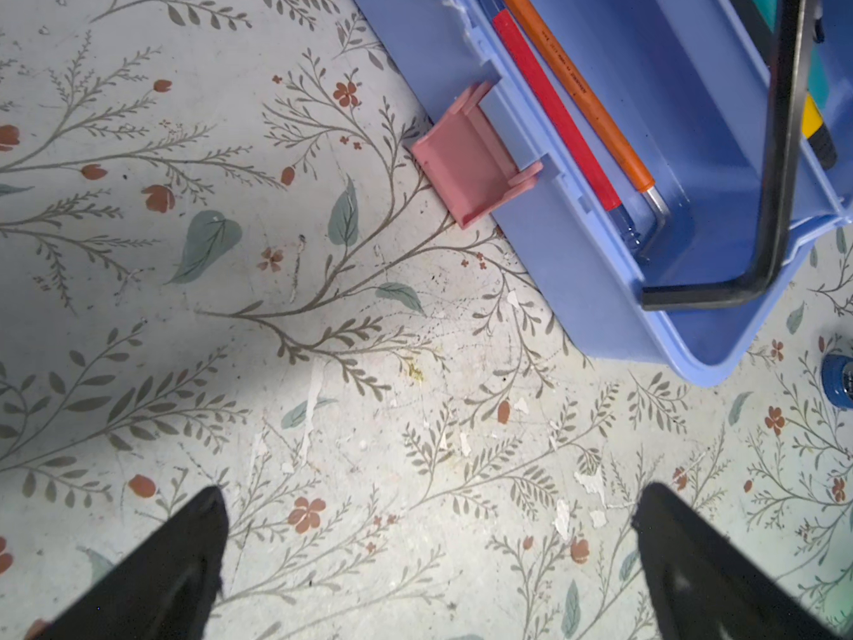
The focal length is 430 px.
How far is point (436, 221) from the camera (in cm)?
22.4
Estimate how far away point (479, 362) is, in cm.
22.1
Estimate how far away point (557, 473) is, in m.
0.228
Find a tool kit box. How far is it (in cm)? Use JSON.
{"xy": [594, 0], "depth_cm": 26.6}
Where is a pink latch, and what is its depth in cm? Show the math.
Location: (462, 157)
Edge pixels: (446, 111), (504, 202)
Size in the image = √((504 − 446)² + (202 − 111)²) = 108 px
Real size ≈ 4.7 cm
Distance = focal length × real size ÷ size in the image = 430 × 4.7 ÷ 108 = 18.7 cm
